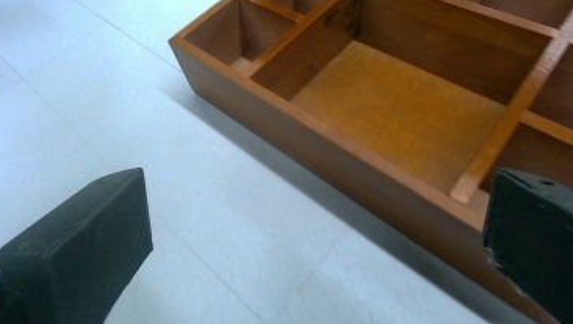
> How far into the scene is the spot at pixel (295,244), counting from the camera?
0.194 m
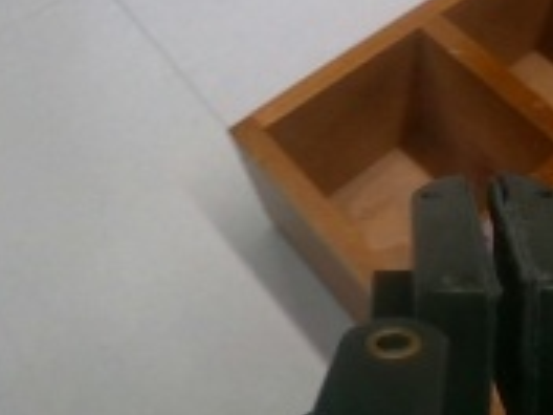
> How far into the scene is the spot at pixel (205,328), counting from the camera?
0.214 m
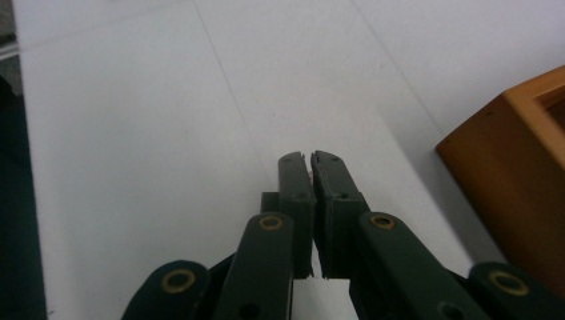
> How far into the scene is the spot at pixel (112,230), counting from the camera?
0.134 m
